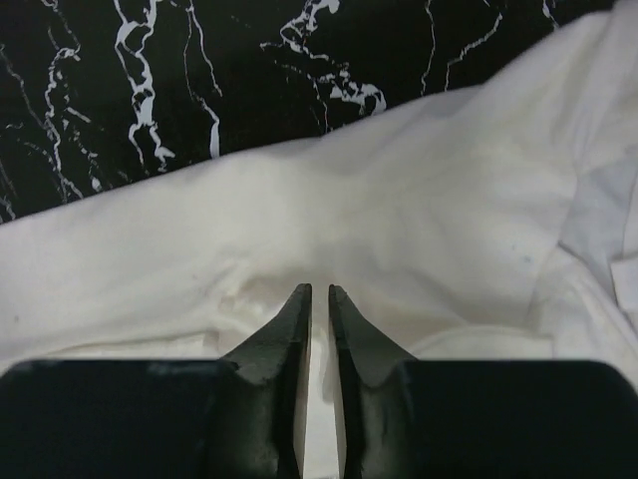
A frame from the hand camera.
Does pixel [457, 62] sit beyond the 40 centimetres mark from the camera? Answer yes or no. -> No
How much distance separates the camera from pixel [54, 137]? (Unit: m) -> Its depth is about 0.258 metres.
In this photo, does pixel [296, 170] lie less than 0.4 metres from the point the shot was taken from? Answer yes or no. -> Yes
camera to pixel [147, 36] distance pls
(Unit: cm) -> Roughly 22.7 centimetres.
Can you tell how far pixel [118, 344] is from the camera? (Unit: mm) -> It's about 290 millimetres away.
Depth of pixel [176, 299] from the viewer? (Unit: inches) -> About 10.5 inches from the camera.
